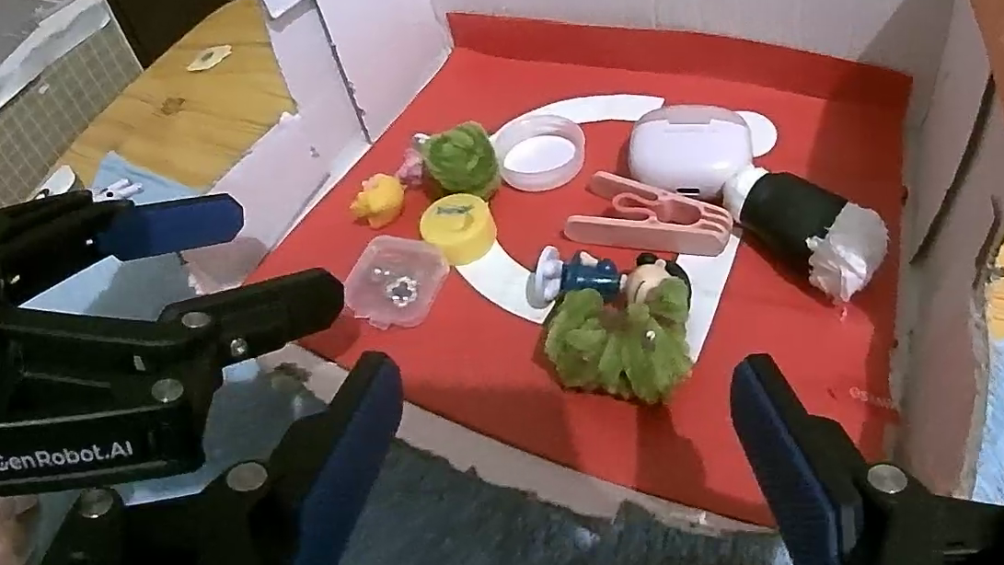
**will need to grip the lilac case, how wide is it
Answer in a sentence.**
The lilac case has a width of 5.0 centimeters.

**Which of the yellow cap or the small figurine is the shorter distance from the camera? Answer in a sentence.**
The nearer to the camera, of the yellow cap and the small figurine, is the small figurine.

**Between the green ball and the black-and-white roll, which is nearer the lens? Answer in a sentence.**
Between the black-and-white roll and the green ball, the one more in the foreground is the black-and-white roll.

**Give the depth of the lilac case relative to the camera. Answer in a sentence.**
Seen from the camera, the lilac case lies at a depth of 21.3 centimeters.

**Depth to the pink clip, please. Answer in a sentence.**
Measured from the camera, the pink clip is 20.9 centimeters away.

